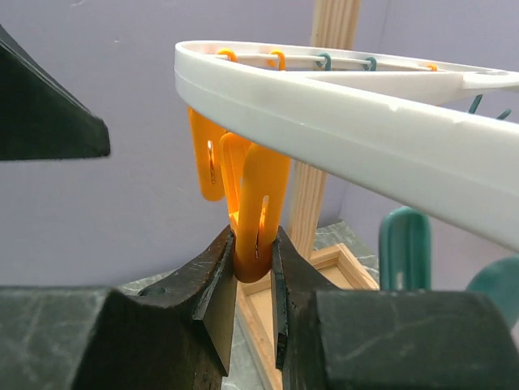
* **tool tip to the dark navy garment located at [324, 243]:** not in the image
* **the orange peg located at [257, 191] left-right offset from the fingertips:** right 0.003 m
